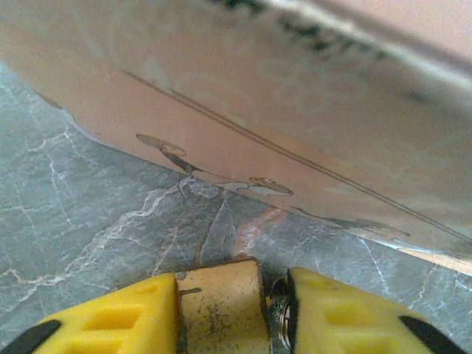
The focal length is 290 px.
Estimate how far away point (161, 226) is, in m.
0.099
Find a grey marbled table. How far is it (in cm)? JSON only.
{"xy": [89, 213], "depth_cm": 9.6}
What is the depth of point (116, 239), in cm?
9.6
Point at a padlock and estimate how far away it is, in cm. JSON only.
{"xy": [217, 302], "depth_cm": 8.3}
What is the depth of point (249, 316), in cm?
8.2
